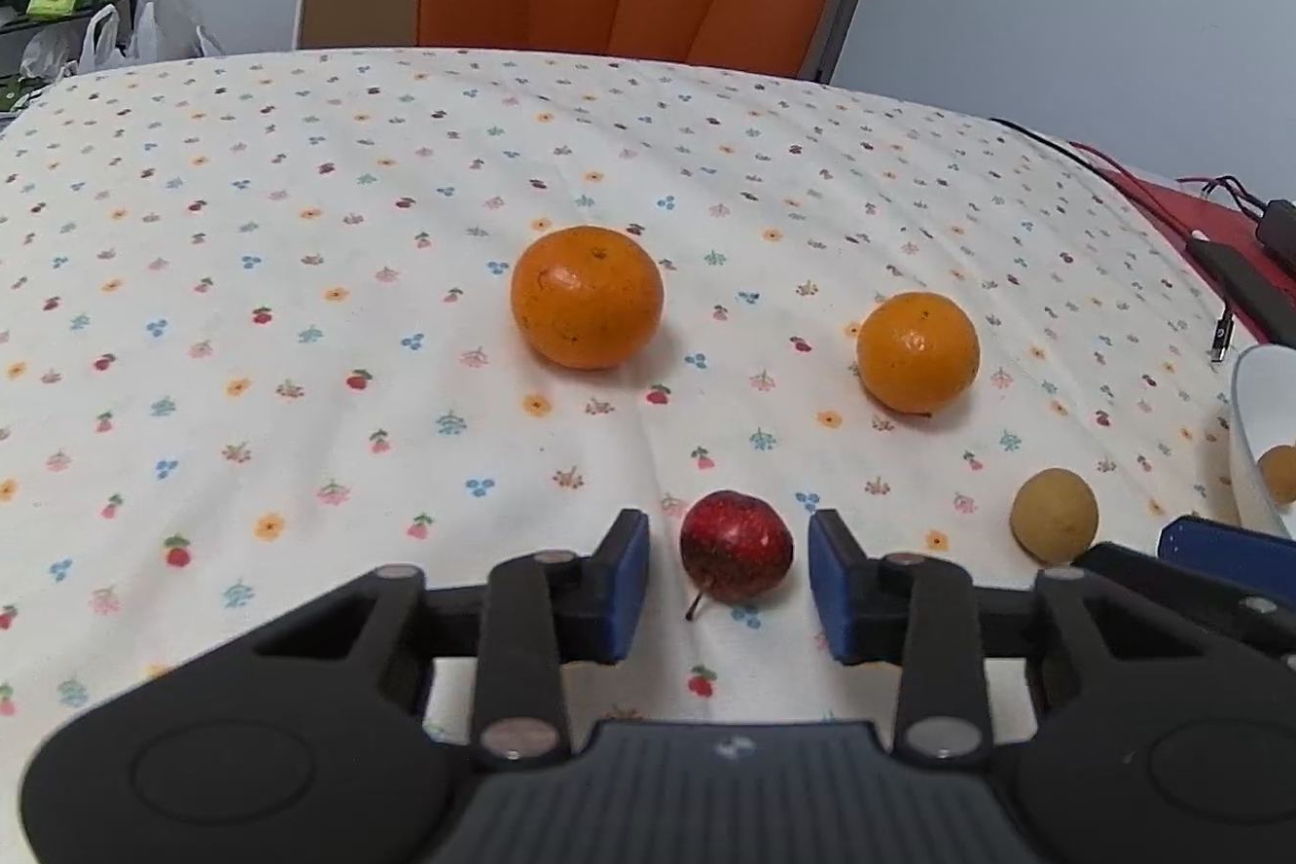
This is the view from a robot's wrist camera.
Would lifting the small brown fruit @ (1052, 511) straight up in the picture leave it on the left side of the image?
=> No
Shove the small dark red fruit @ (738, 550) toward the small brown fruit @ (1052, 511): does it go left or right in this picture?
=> Right
